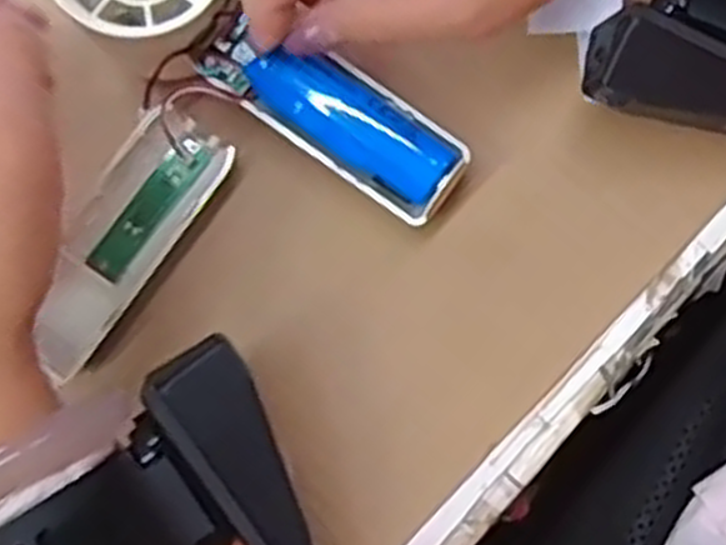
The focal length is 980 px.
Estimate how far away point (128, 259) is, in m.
0.32
